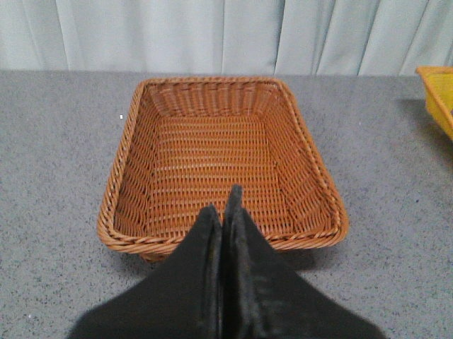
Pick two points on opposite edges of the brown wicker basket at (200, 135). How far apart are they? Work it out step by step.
Physical size ~ 24.5 cm
Edges: (110, 173), (320, 157)
Size in pixels = sqrt((320 - 110)**2 + (173 - 157)**2) = 211 px
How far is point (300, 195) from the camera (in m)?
0.418
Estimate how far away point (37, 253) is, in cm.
37.9
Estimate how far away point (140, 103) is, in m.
0.518
